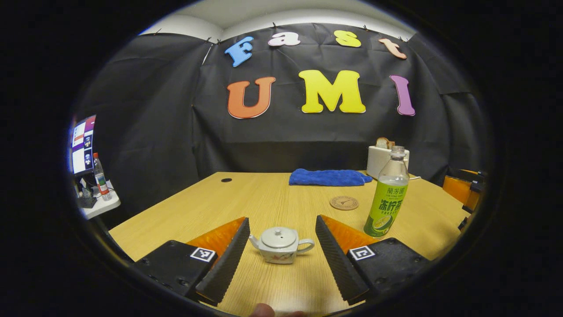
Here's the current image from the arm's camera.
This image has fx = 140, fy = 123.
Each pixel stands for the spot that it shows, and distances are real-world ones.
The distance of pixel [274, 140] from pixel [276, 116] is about 0.153 m.
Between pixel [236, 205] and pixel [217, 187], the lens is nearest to pixel [236, 205].
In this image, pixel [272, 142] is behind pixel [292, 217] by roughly 0.404 m.
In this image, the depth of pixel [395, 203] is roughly 0.154 m.
